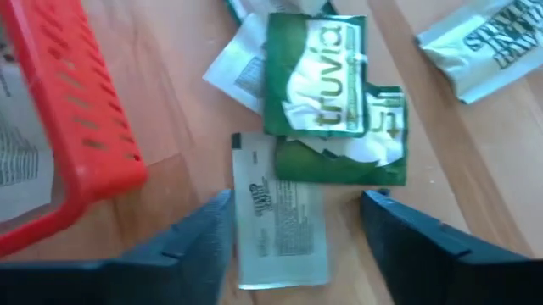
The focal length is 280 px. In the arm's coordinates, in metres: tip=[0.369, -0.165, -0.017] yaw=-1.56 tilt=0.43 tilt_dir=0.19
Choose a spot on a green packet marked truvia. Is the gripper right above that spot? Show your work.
Green packet marked truvia: at (316, 75)
Spot straight below the gripper: (301, 199)
Error right in the image ≈ 0.005 m
Error up in the image ≈ 0.045 m
Image right, in the arm's axes = (cos(yaw), sin(yaw)) = (cos(-1.56), sin(-1.56)) = (0.011, -1.000)
Image up, in the arm's axes = (-sin(yaw), cos(yaw)) = (1.000, 0.011)
Move = error right · image right + error up · image up = 0.005 · (0.011, -1.000) + 0.045 · (1.000, 0.011) = (0.045, -0.005) m
Goal = tip + move = (0.369, -0.165) + (0.045, -0.005) = (0.414, -0.170) m
Distance to move = √(0.045² + (-0.005)²) = 0.045 m
Lined up (within 0.02 m)? 0.045 ≥ 0.02, so no
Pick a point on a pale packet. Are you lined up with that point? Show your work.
Pale packet: at (280, 222)
Spot straight below the gripper: (301, 199)
Error right in the image ≈ -0.008 m
Error up in the image ≈ -0.008 m
Image right, in the arm's axes = (cos(yaw), sin(yaw)) = (cos(-1.56), sin(-1.56)) = (0.011, -1.000)
Image up, in the arm's axes = (-sin(yaw), cos(yaw)) = (1.000, 0.011)
Move = error right · image right + error up · image up = -0.008 · (0.011, -1.000) + (-0.008) · (1.000, 0.011) = (-0.008, 0.008) m
Goal = tip + move = (0.369, -0.165) + (-0.008, 0.008) = (0.361, -0.157) m
Distance to move = √((-0.008)² + 0.008²) = 0.011 m
Lined up (within 0.02 m)? 0.011 < 0.02, so yes
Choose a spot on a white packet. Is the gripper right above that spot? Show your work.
White packet: at (484, 42)
Spot straight below the gripper: (301, 199)
Error right in the image ≈ 0.065 m
Error up in the image ≈ 0.057 m
Image right, in the arm's axes = (cos(yaw), sin(yaw)) = (cos(-1.56), sin(-1.56)) = (0.011, -1.000)
Image up, in the arm's axes = (-sin(yaw), cos(yaw)) = (1.000, 0.011)
Move = error right · image right + error up · image up = 0.065 · (0.011, -1.000) + 0.057 · (1.000, 0.011) = (0.058, -0.064) m
Goal = tip + move = (0.369, -0.165) + (0.058, -0.064) = (0.427, -0.229) m
Distance to move = √(0.058² + (-0.064)²) = 0.086 m
Lined up (within 0.02 m)? 0.086 ≥ 0.02, so no
